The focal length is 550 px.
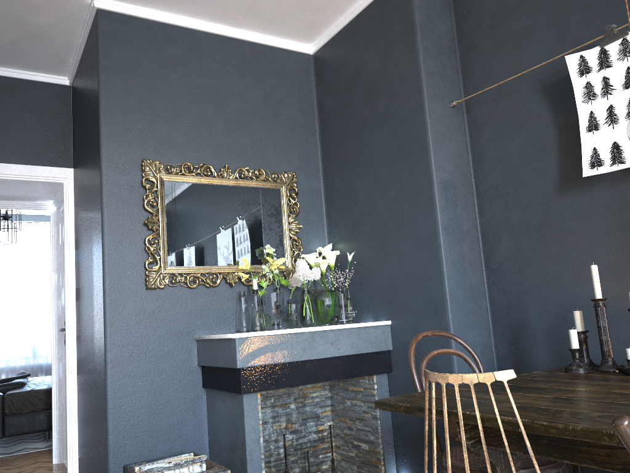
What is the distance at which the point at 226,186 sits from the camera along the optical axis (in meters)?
3.48

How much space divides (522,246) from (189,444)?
7.03 ft

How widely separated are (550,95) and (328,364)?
1790mm

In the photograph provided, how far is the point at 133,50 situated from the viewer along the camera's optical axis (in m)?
3.33

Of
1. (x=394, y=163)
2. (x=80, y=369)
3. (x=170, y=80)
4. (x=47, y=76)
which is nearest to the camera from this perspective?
(x=394, y=163)

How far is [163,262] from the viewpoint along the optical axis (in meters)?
3.19

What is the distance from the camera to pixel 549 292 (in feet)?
8.75

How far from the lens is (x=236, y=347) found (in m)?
2.73

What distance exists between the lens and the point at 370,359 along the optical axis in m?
3.15

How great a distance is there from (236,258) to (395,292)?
40.0 inches

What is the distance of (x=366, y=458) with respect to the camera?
10.7ft

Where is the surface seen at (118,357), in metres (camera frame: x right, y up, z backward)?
(-1.08, -0.62, -3.01)

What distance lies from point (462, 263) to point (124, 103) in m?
2.17

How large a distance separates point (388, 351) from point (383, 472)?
0.68m

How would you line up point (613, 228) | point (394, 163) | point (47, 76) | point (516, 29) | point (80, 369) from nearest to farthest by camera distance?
point (613, 228) < point (516, 29) < point (394, 163) < point (80, 369) < point (47, 76)

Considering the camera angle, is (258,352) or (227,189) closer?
(258,352)

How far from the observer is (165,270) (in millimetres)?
3185

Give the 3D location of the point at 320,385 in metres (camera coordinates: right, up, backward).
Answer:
(0.04, -0.92, -3.58)

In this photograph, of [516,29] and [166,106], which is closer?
[516,29]

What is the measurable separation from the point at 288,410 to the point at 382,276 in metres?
1.04

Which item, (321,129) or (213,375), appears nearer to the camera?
(213,375)

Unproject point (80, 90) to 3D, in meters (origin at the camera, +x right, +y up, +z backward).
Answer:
(-1.63, 1.07, -3.79)

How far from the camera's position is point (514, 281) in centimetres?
284
